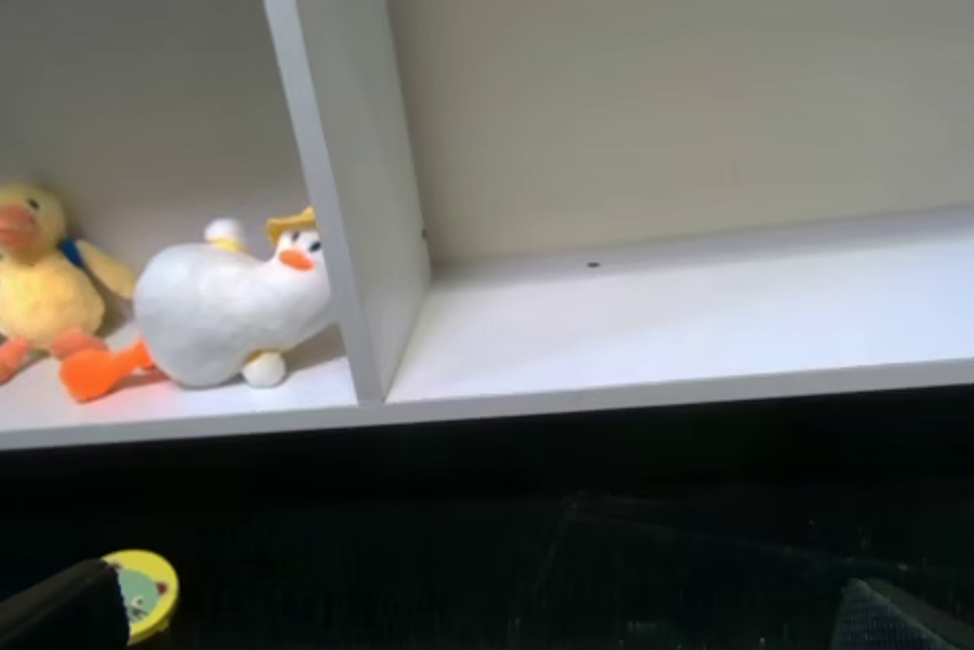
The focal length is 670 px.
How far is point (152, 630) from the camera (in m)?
0.096
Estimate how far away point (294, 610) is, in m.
0.335
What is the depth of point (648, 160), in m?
0.456
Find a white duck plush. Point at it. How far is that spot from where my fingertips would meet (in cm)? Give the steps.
Where the fingertips would meet: at (445, 582), depth ≈ 9.9 cm
White duck plush: at (230, 308), depth ≈ 34.2 cm
Ahead = object depth − fingertip depth = 34.2 − 9.9 = 24.3 cm
Right of the fingertips ≈ -10.9 cm
Down from the fingertips ≈ -6.5 cm
Distance = √(ahead² + right² + down²) = √(24.3² + (-10.9)² + (-6.5)²) = 27.4 cm
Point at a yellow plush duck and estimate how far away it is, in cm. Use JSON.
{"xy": [48, 304], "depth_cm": 42.5}
